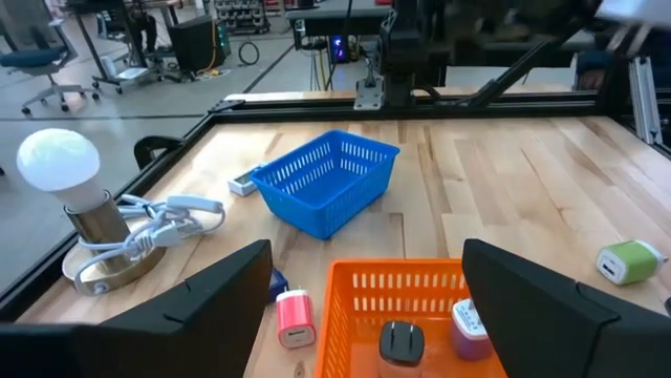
**Question:** After a 4 in push forward along its pointing axis, is the end effector still shy of the orange tray at (361, 278)?
[1] Yes
[2] No
**Answer:** 1

